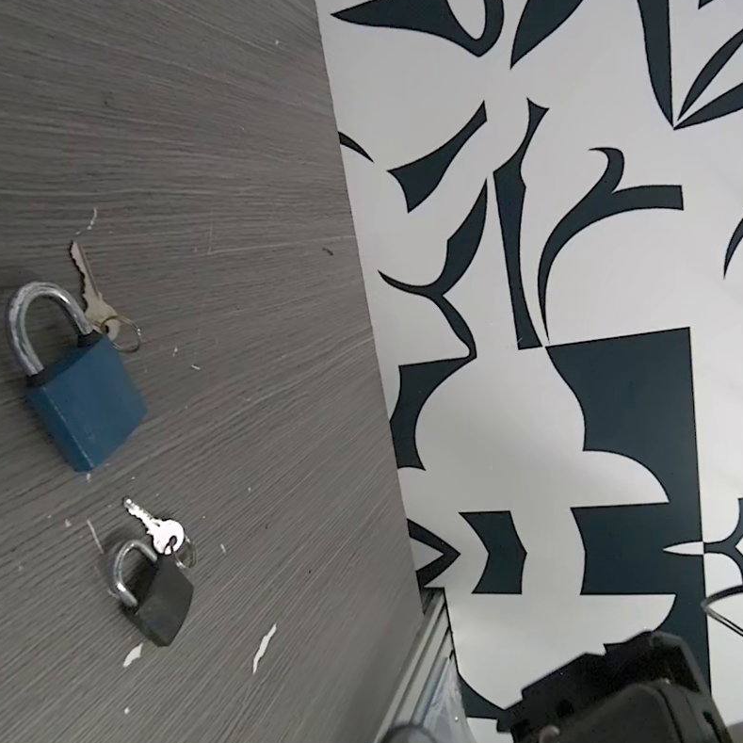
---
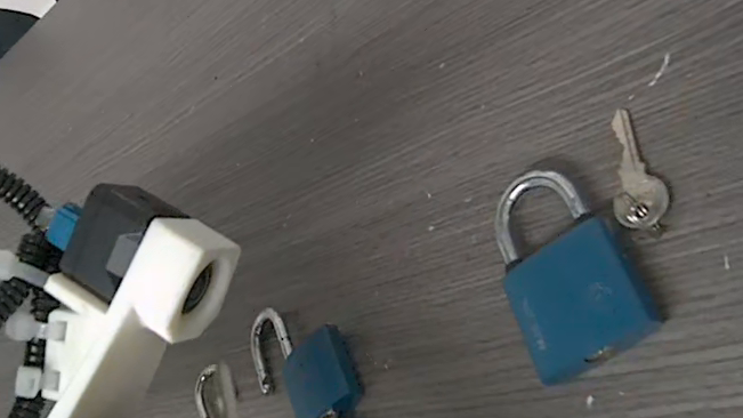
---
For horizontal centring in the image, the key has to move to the left.
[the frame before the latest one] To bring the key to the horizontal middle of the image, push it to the right.
